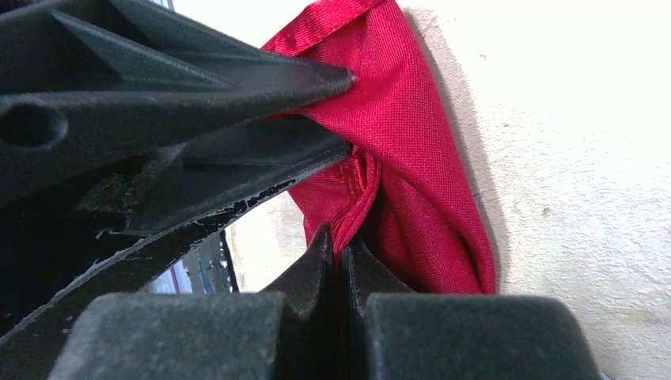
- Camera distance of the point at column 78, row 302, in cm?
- 8.3 cm
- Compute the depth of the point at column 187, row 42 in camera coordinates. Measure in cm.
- 10.5 cm
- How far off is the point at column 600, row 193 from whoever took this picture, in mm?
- 81 mm
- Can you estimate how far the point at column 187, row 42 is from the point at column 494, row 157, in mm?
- 99 mm
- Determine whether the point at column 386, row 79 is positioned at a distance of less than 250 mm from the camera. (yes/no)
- Yes
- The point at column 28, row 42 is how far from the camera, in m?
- 0.079 m
